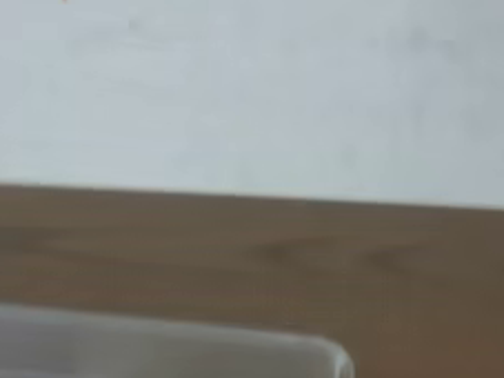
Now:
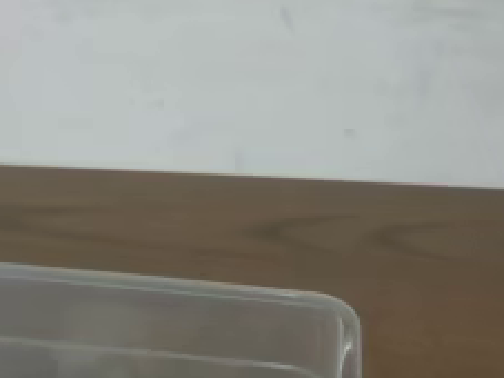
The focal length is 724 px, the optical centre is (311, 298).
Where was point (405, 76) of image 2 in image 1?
[402, 105]
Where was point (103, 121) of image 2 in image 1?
[114, 145]
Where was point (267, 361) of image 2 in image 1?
out of view
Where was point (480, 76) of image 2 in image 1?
[474, 105]
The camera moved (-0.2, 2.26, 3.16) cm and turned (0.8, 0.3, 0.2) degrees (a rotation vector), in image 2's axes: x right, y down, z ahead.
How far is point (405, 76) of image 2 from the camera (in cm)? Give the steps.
Same point in image 1: (402, 105)
Lens distortion: small
Without the rotation = (402, 105) rotated by (-0.8, -0.3, -0.2) degrees = (397, 116)
Parallax in y = 116 - 76 = 40 px
Pixels from centre = 116 - 298 = -182 px
Depth = (focal length * move down - pixels from centre * move ahead) / parallax = (724 * 2.26 - (-182) * 3.16) / 40 = (1636.24 - (-575.12)) / 40 = 2211.36 / 40 = 55.3 cm
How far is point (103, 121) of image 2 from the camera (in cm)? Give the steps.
Same point in image 1: (114, 145)
Lens distortion: small
Without the rotation = (114, 145) rotated by (-0.8, -0.3, -0.2) degrees = (110, 156)
Parallax in y = 156 - 121 = 35 px
Pixels from centre = 156 - 298 = -142 px
Depth = (focal length * move down - pixels from centre * move ahead) / parallax = (724 * 2.26 - (-142) * 3.16) / 35 = (1636.24 - (-448.72)) / 35 = 2084.96 / 35 = 59.6 cm
